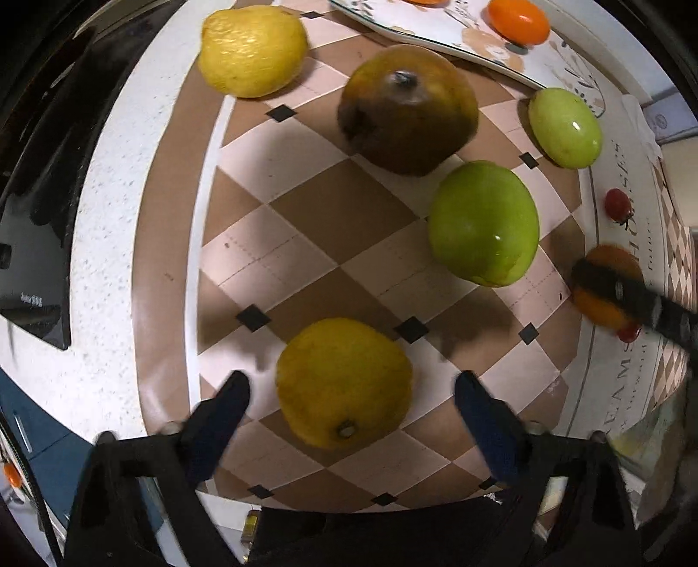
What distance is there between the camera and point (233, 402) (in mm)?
82

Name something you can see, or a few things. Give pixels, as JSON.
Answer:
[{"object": "induction hob", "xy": [31, 261]}]

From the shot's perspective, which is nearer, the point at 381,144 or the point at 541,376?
the point at 381,144

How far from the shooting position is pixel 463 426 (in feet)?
0.433

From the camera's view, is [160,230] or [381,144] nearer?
[381,144]

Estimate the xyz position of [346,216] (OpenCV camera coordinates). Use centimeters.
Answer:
(-0.2, -3.8, 12.4)

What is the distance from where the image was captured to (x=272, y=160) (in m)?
0.121

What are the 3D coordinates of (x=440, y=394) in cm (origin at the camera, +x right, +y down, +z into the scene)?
(4.8, 5.3, 13.0)

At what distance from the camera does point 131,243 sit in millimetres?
117

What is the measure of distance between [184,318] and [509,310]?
0.581 feet

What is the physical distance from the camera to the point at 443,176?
126 millimetres

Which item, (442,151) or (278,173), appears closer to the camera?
(442,151)

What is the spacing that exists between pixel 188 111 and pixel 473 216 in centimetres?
17.6

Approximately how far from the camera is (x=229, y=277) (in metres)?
0.122

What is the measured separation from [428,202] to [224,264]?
0.352 feet

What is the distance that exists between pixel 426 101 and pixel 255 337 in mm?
126

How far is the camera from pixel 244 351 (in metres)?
0.123

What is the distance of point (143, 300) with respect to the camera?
0.390 ft
